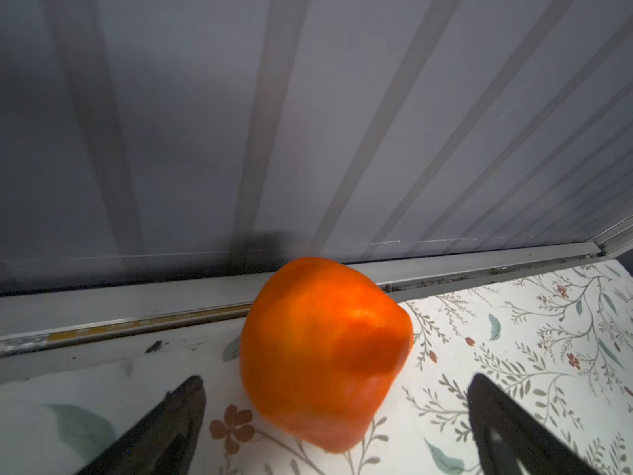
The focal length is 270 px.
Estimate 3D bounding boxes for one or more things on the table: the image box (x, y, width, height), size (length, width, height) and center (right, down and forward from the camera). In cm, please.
orange bell pepper: [239, 257, 174, 196]; [6.3, 5.2, 7.1]; [-0.5, 5.1, 12.3] cm

